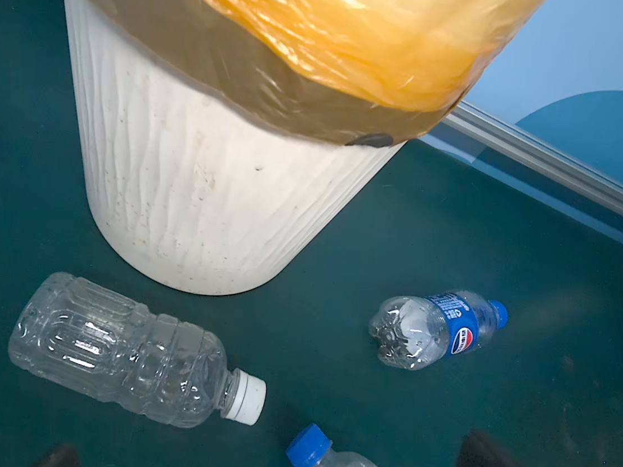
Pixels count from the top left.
Is the spot at pixel x=594, y=327 or the spot at pixel x=13, y=276 the nearer one? -> the spot at pixel x=13, y=276
Is the spot at pixel x=144, y=67 or the spot at pixel x=190, y=182 the nearer one? -> the spot at pixel x=144, y=67
Is the spot at pixel x=296, y=329 or the spot at pixel x=279, y=132 the nearer one? -> the spot at pixel x=279, y=132
